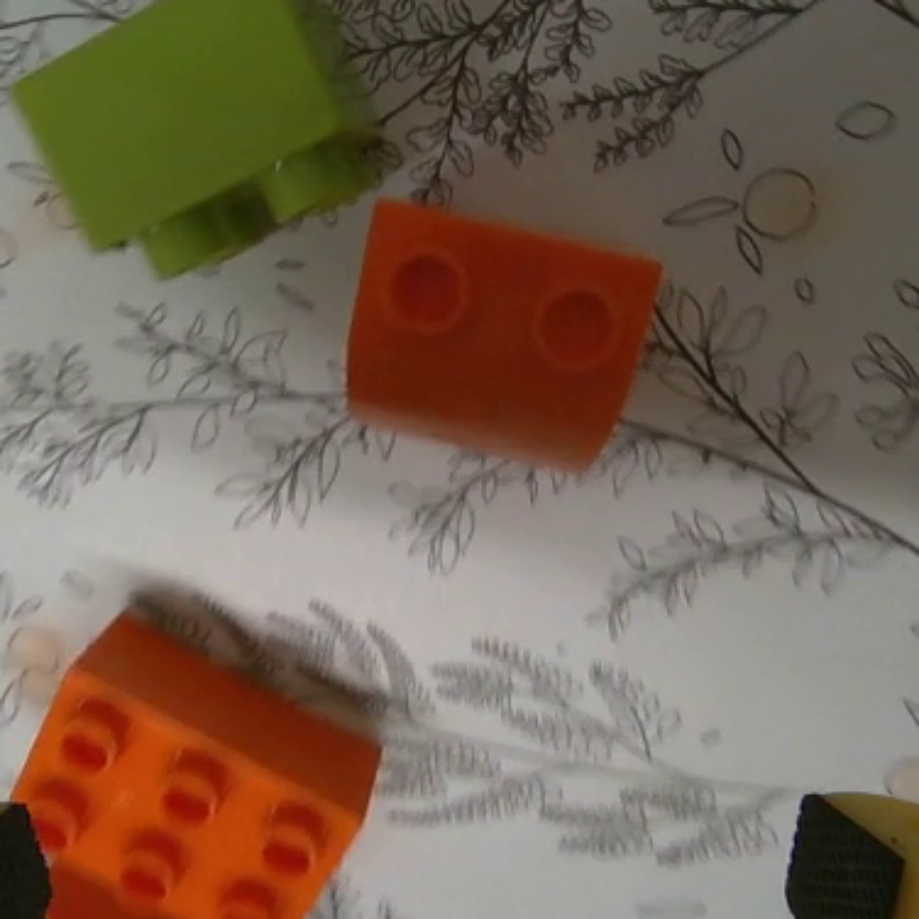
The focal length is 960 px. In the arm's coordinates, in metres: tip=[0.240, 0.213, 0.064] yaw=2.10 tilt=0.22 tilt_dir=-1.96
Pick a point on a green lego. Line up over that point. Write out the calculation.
Green lego: at (186, 111)
Spot straight below the gripper: (462, 622)
Gap right in the picture ≈ -0.026 m
Gap up in the picture ≈ 0.071 m
Picture right, in the arm's axes = (cos(yaw), sin(yaw)) = (cos(2.10), sin(2.10)) = (-0.505, 0.863)
Picture up, in the arm's axes = (-sin(yaw), cos(yaw)) = (-0.863, -0.505)
Move = gap right · picture right + gap up · picture up = -0.026 · (-0.505, 0.863) + 0.071 · (-0.863, -0.505) = (-0.048, -0.058) m
Goal = tip + move = (0.240, 0.213) + (-0.048, -0.058) = (0.192, 0.155) m
Length of the move = √((-0.048)² + (-0.058)²) = 0.075 m
Already lined up (within 0.02 m)? 0.075 ≥ 0.02, so no
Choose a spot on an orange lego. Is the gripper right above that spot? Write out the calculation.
Orange lego: at (504, 331)
Spot straight below the gripper: (462, 622)
Gap right in the picture ≈ 0.007 m
Gap up in the picture ≈ 0.048 m
Picture right, in the arm's axes = (cos(yaw), sin(yaw)) = (cos(2.10), sin(2.10)) = (-0.505, 0.863)
Picture up, in the arm's axes = (-sin(yaw), cos(yaw)) = (-0.863, -0.505)
Move = gap right · picture right + gap up · picture up = 0.007 · (-0.505, 0.863) + 0.048 · (-0.863, -0.505) = (-0.045, -0.018) m
Goal = tip + move = (0.240, 0.213) + (-0.045, -0.018) = (0.195, 0.195) m
Length of the move = √((-0.045)² + (-0.018)²) = 0.048 m
Lined up (within 0.02 m)? 0.048 ≥ 0.02, so no
